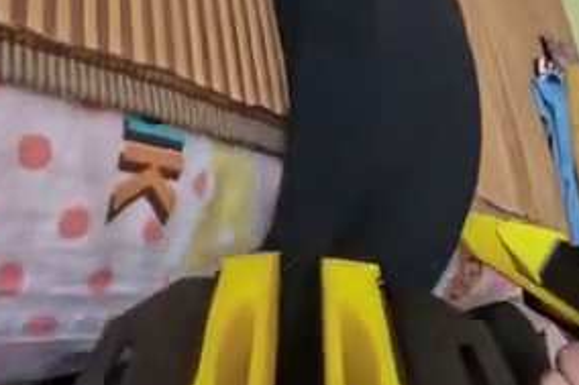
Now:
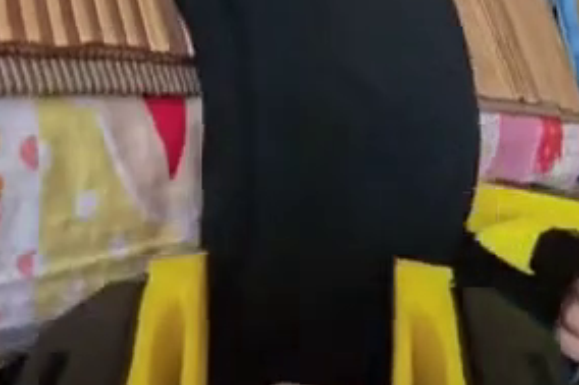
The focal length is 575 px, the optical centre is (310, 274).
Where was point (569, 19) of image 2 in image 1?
[562, 148]
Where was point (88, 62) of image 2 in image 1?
[251, 121]
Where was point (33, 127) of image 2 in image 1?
[207, 163]
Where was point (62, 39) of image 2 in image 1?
[238, 98]
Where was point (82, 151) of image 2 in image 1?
[233, 191]
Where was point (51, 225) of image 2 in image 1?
[198, 248]
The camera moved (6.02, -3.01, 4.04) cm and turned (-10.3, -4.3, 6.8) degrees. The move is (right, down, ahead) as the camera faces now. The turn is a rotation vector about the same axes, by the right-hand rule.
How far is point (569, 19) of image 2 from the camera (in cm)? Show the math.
In image 1: (562, 148)
Lens distortion: too large to triangulate
Depth by eye ≈ 72.7 cm
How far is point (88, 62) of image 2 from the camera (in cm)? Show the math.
In image 1: (251, 121)
Lens distortion: too large to triangulate
Depth by eye ≈ 18.5 cm
